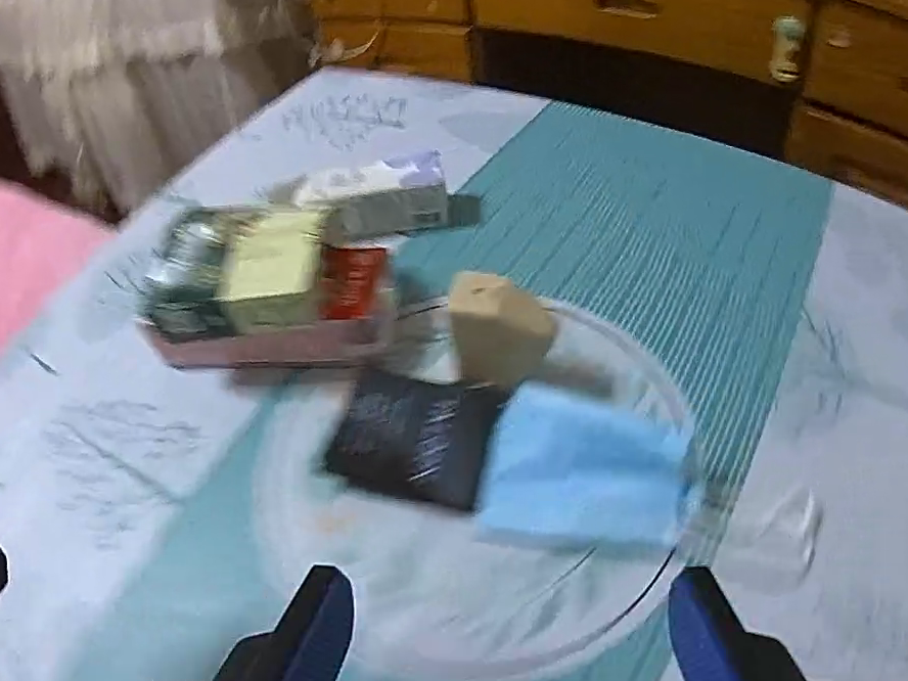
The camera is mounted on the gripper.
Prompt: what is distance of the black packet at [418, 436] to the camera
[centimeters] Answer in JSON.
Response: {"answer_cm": 31.1}

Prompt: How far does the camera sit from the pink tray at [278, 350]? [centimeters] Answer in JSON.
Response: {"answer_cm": 34.6}

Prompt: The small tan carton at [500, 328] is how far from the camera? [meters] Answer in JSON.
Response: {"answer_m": 0.304}

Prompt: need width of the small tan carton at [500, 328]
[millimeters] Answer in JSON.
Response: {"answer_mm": 53}

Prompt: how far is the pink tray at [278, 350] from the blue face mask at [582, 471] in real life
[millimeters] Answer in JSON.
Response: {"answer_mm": 187}

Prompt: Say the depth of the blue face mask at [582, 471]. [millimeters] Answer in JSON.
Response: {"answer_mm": 295}

